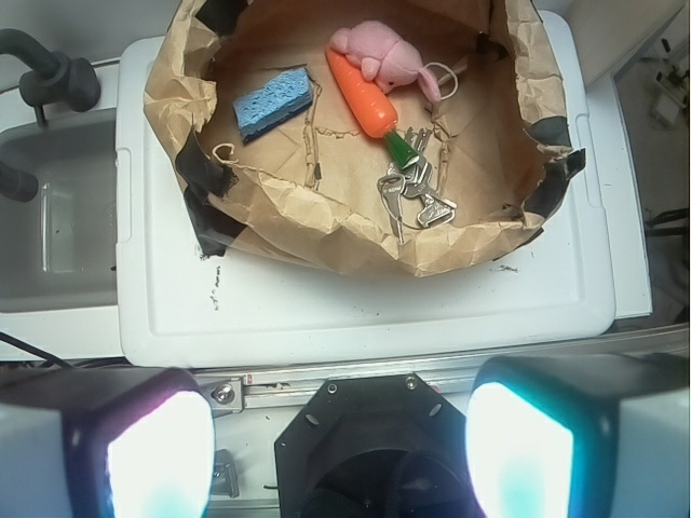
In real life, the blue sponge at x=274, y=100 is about 7.0 centimeters long.
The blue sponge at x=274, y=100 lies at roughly 28.7 centimeters from the camera.
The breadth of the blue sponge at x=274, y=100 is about 3.3 centimeters.
